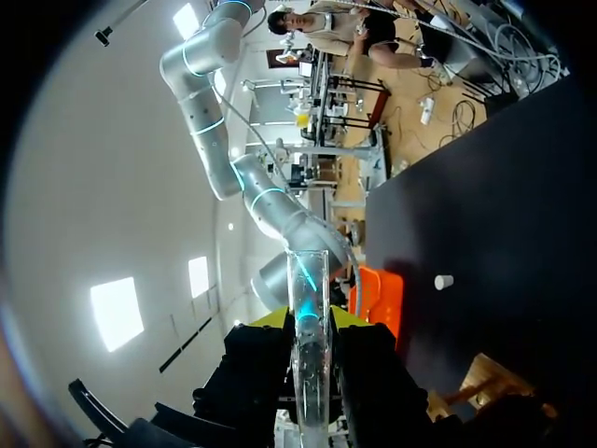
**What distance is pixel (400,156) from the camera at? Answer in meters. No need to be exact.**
1.67 meters

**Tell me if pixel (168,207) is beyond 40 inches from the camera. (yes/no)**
yes

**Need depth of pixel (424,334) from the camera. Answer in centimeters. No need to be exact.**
29 centimeters

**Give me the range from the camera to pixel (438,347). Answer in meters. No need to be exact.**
0.24 meters

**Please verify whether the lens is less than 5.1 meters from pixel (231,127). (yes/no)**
yes

